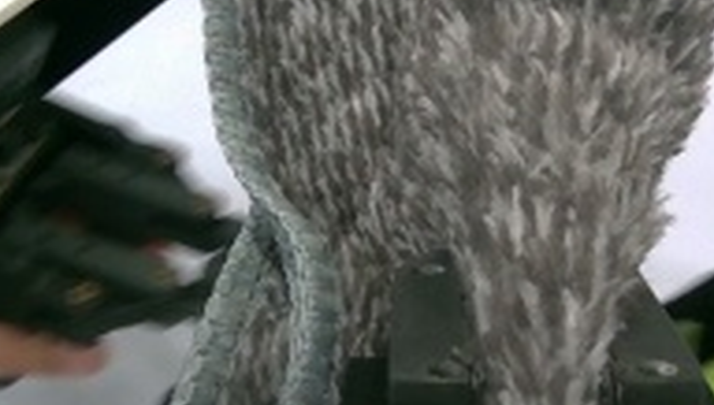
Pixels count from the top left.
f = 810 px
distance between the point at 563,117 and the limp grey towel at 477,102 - 1.1 centimeters
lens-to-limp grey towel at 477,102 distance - 9.8 centimeters
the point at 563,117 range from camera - 9.1 centimeters
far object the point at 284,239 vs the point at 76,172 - the point at 76,172
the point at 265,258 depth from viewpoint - 12.6 centimeters
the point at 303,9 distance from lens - 13.7 centimeters
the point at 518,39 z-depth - 10.0 centimeters
